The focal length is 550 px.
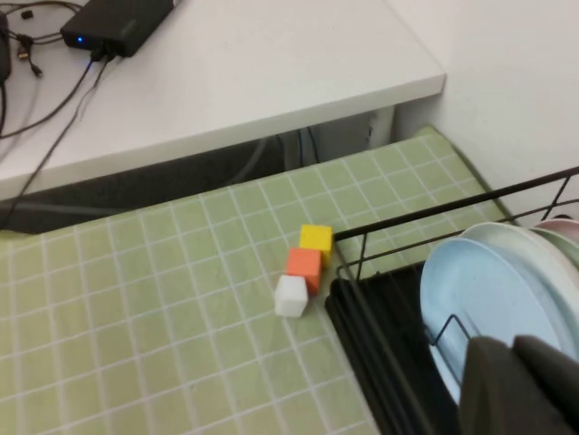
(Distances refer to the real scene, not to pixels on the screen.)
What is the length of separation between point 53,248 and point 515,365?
657mm

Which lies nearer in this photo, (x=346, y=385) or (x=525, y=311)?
(x=525, y=311)

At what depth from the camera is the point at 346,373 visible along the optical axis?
1.843 ft

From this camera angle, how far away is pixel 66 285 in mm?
639

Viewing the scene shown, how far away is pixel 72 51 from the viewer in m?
0.87

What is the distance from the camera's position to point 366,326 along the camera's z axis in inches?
22.49

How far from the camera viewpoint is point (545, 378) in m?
0.10

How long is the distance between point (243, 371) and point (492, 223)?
28.4 centimetres

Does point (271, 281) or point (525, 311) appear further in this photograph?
point (271, 281)

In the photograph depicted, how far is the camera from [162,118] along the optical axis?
77.6cm

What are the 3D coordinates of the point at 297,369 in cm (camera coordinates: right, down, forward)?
(1.0, 14.4, 56.6)

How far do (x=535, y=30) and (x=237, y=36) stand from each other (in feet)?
1.54

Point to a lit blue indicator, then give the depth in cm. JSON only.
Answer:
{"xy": [80, 39], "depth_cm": 85.2}

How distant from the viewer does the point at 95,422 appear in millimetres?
543

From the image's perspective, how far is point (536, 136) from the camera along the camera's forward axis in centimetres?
61.8

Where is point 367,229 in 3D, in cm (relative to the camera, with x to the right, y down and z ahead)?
(7.9, 0.0, 54.0)

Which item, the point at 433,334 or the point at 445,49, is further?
the point at 445,49

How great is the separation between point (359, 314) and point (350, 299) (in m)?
0.02
